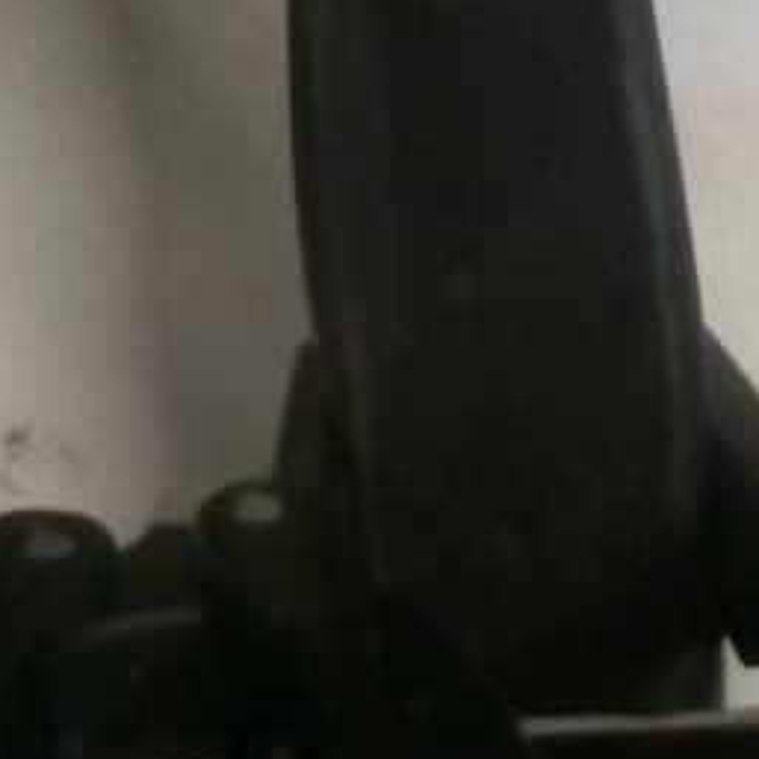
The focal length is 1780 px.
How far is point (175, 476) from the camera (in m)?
0.228
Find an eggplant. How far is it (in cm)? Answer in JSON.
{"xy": [488, 184], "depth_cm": 15.9}
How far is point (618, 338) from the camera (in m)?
0.157
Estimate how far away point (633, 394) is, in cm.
15.6
